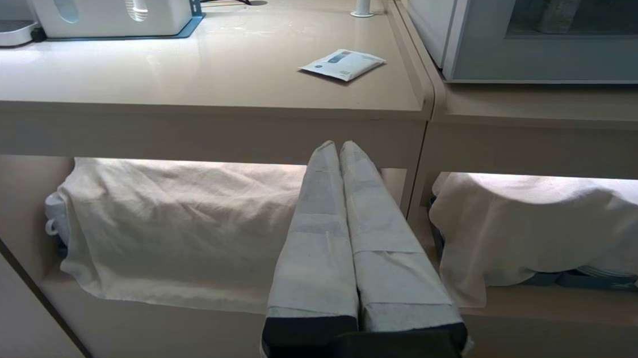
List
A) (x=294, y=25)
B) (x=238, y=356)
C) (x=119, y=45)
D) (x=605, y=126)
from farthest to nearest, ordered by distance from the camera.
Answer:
(x=238, y=356) > (x=294, y=25) > (x=119, y=45) > (x=605, y=126)

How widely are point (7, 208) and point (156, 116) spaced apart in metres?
0.511

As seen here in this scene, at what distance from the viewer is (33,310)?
0.896 meters

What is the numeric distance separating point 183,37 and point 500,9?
1.968 ft

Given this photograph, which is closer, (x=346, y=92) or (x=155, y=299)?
(x=346, y=92)

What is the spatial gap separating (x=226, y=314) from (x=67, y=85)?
580mm

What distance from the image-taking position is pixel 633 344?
862 mm

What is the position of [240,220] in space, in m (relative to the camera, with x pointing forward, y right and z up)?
(0.819, -0.178, -0.092)

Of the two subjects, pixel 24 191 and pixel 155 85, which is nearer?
pixel 155 85

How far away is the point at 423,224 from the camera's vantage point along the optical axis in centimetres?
96.7

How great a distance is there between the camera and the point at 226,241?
0.836 metres

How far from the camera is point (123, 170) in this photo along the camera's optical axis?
872mm

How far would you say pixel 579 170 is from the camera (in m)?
0.561

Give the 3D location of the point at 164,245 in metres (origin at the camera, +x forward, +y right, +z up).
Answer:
(0.859, -0.368, -0.158)

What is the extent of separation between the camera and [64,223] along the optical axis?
0.844 m

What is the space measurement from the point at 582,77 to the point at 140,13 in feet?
2.615

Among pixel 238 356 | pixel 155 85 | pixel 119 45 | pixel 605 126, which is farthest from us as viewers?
pixel 238 356

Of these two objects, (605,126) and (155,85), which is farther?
(155,85)

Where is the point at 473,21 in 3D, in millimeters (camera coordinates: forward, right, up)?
(500, 208, 214)

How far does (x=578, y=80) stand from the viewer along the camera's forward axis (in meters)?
0.550

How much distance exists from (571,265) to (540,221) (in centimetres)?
15.3

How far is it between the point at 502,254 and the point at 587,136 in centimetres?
37.0

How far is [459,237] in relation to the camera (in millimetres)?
869
